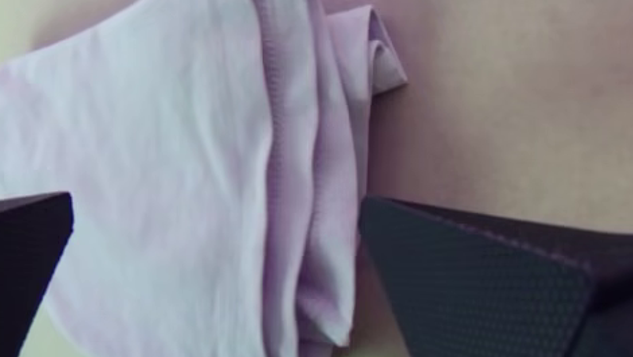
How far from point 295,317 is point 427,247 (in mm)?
73

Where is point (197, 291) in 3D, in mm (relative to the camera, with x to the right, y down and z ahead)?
(-42, 43, 163)

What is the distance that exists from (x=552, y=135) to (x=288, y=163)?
0.082 metres

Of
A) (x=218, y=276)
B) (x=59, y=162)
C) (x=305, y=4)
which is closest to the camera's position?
(x=305, y=4)

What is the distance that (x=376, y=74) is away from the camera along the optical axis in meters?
0.148

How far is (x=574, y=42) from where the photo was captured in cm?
12.0

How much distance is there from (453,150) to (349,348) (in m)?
0.088

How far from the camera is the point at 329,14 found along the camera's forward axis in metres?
0.162

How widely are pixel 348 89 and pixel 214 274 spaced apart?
77 mm

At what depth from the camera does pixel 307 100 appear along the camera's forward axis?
0.136 metres

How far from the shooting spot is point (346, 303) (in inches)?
5.66

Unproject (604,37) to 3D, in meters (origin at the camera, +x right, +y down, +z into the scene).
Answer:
(0.088, -0.036, 0.114)

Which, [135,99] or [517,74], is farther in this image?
[135,99]

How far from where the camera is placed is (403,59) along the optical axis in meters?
0.151

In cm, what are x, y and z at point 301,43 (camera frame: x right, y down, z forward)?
(-0.4, -4.0, 13.3)

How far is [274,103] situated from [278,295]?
6.1 cm

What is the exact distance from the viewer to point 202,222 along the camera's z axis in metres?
0.158

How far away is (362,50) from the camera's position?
0.459 feet

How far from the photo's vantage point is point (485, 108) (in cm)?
13.9

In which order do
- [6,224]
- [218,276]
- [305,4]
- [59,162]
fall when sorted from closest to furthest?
[6,224] → [305,4] → [218,276] → [59,162]

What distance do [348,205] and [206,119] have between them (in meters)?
0.055

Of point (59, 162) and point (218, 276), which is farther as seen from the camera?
point (59, 162)

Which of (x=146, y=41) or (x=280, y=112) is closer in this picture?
(x=280, y=112)
